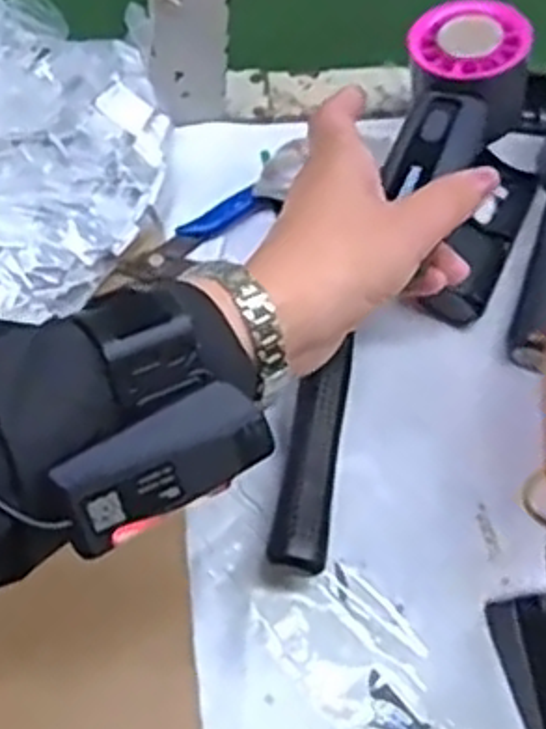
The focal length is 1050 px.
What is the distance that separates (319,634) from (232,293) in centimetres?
17.8

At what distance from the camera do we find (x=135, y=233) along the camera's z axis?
537mm

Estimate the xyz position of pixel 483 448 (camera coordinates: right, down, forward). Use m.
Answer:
(0.101, 0.040, 0.530)

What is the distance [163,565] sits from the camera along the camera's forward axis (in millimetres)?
482

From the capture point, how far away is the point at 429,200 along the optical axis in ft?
1.482

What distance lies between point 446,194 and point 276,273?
98 millimetres

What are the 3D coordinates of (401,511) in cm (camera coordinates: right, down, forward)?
(5.9, 6.9, 50.9)

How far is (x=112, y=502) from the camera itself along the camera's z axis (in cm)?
33.1

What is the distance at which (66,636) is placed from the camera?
0.471m

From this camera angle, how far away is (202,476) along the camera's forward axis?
1.116ft

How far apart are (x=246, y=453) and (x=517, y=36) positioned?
28.2cm

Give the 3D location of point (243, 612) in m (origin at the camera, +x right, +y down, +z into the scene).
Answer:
(-0.014, 0.111, 0.483)

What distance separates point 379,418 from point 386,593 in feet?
0.274

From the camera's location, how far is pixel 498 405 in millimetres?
539

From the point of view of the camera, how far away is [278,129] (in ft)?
1.957

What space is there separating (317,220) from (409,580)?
0.589ft

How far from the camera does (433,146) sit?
49.5cm
